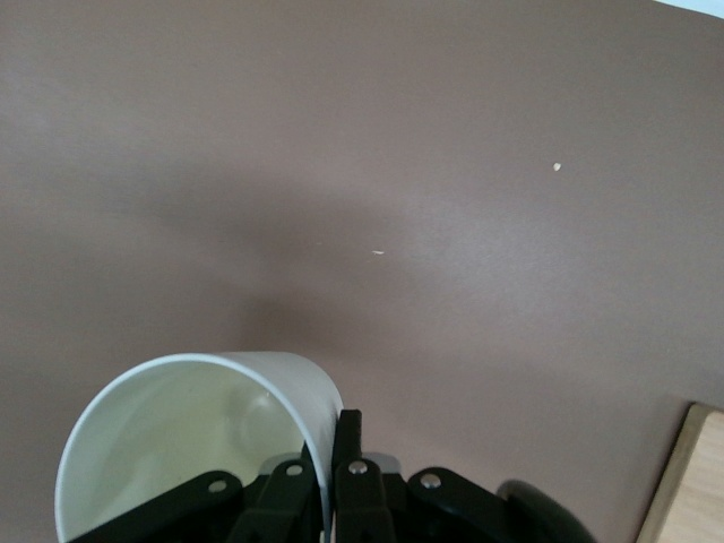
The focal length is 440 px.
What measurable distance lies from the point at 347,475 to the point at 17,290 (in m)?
0.30

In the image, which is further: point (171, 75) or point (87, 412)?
point (171, 75)

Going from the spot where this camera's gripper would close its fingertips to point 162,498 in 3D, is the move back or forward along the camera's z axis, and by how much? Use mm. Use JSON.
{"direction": "back", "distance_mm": 60}

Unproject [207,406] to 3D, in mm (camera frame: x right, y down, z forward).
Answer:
(-64, 54, 176)

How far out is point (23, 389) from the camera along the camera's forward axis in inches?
11.79

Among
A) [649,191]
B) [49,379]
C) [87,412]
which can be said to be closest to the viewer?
[87,412]

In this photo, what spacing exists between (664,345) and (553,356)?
72 millimetres

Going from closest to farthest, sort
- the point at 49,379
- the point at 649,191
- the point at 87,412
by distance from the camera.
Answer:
1. the point at 87,412
2. the point at 649,191
3. the point at 49,379

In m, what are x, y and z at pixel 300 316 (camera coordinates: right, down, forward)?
(-0.043, 0.028, 0.289)

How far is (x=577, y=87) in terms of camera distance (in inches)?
10.75

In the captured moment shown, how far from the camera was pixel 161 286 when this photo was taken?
291 millimetres

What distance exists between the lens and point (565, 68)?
0.894 ft

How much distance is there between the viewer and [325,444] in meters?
0.13

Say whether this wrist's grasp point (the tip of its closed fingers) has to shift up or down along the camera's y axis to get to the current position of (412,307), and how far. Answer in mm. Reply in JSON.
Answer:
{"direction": "up", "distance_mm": 38}

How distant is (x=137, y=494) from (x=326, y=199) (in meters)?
0.19

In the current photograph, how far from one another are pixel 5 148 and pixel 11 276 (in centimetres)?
8.5

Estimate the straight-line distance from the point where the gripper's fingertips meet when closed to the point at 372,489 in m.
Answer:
0.06

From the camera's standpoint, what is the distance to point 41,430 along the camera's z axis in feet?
0.99

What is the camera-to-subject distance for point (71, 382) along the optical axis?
0.30 meters

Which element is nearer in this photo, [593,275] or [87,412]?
[87,412]

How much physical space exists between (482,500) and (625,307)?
231 millimetres

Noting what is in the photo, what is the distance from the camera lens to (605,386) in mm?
286

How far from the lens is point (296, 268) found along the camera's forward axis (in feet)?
0.94

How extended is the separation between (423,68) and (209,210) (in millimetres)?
165

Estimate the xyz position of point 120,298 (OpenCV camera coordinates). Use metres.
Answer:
(-0.164, 0.017, 0.293)

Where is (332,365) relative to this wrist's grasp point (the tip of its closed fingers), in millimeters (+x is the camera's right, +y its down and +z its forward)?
(-11, 2, 127)
